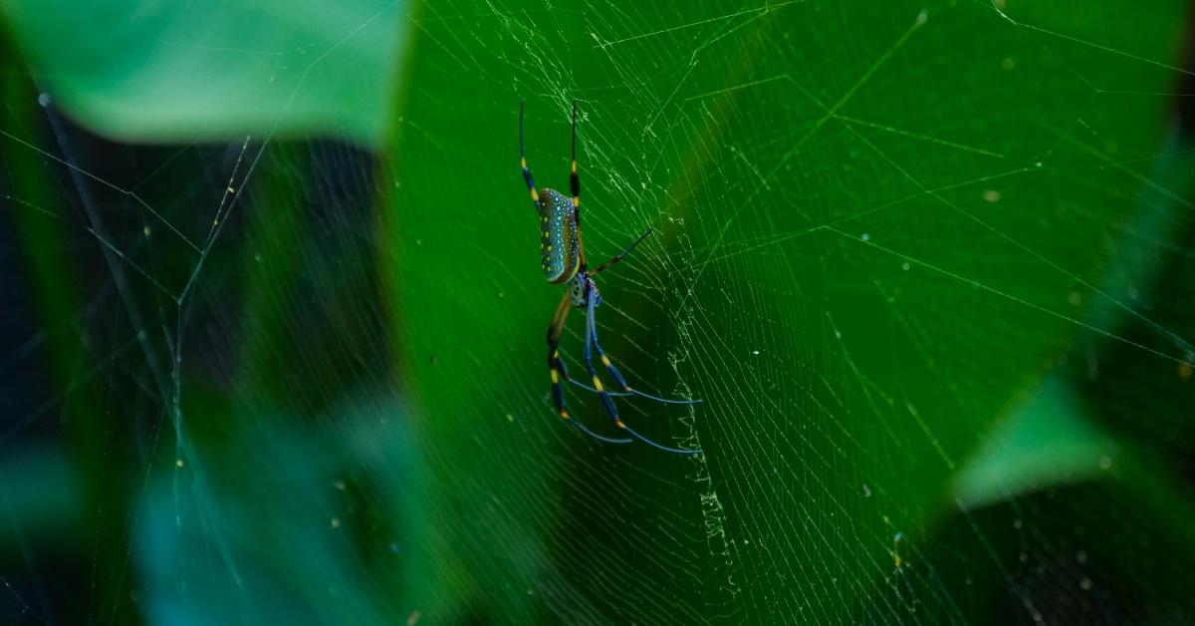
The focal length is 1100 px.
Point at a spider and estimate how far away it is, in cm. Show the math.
Location: (579, 293)
Edge pixels: (521, 102), (616, 442)
Size in pixels = √((616 − 521)² + (442 − 102)²) = 353 px
Physical size ≈ 9.0 cm
Distance = focal length × physical size / size in pixels = 1100 × 9.0 / 353 = 28.0 cm
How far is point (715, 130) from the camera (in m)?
0.240
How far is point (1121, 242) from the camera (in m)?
0.215
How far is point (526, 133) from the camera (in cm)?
28.5
